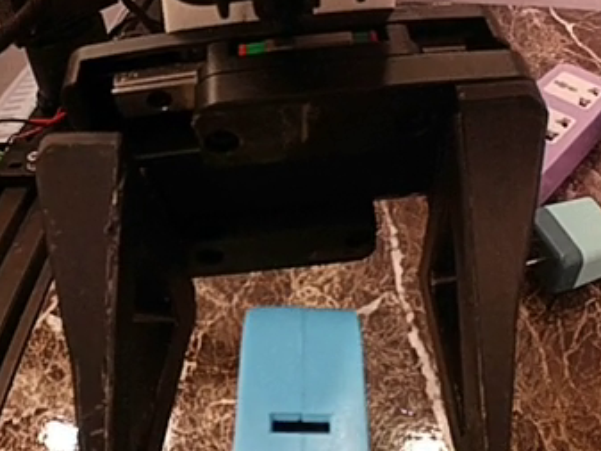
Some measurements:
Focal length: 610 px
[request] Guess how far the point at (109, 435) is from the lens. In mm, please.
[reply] I'd estimate 101 mm.
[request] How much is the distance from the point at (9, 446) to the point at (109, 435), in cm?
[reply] approx 18.9 cm
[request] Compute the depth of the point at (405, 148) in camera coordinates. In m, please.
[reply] 0.134 m, roughly.
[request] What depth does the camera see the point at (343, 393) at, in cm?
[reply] Roughly 7.5 cm.
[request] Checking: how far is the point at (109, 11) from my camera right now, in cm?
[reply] Depth: 51.5 cm.
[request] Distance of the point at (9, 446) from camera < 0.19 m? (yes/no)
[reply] no
